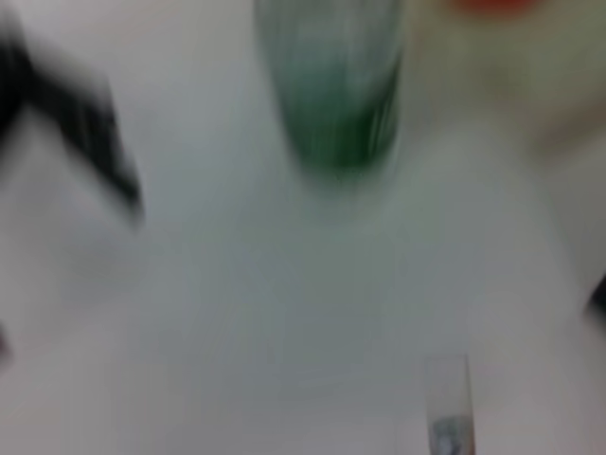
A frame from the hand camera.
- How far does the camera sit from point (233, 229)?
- 33.8 cm.
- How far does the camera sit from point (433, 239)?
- 31.3 cm.
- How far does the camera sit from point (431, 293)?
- 29.9 cm.
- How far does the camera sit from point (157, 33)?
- 42.8 cm.
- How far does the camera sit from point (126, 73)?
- 41.6 cm.
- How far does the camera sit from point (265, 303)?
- 31.3 cm.
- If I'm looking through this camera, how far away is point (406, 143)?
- 34.4 cm.
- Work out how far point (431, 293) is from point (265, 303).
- 8.9 cm.
